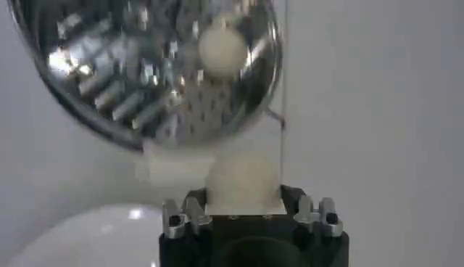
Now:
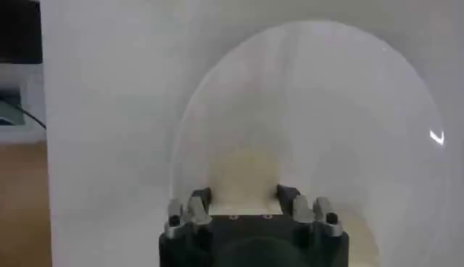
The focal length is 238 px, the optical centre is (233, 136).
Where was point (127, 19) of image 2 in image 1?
out of view
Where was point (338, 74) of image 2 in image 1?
[142, 234]
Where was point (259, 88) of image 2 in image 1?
[78, 245]
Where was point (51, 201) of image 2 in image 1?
out of view
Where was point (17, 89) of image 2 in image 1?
out of view
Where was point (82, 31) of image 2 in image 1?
out of view
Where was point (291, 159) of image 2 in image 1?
out of view
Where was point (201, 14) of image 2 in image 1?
[47, 189]
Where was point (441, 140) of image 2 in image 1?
out of view
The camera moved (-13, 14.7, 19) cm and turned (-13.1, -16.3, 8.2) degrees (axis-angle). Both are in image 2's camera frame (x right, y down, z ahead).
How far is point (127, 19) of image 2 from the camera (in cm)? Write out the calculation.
Same point in image 1: out of view, so can't triangulate
Estimated depth: about 22.9 cm
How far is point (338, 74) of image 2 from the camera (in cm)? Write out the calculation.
Same point in image 1: (142, 234)
Lens distortion: small
Corrected for the turn = (142, 234) rotated by (13.1, 16.3, -8.2) degrees = (226, 177)
Disparity in x = 226 - 338 = -112 px
Pixels from centre = 226 - 233 = -7 px
Depth = (focal length * move right - pixels from centre * move ahead) / disparity = (238 * (-13) - (-7) * 19) / (-112) = (-3094 - (-133)) / (-112) = -2961 / (-112) = 26.4 cm
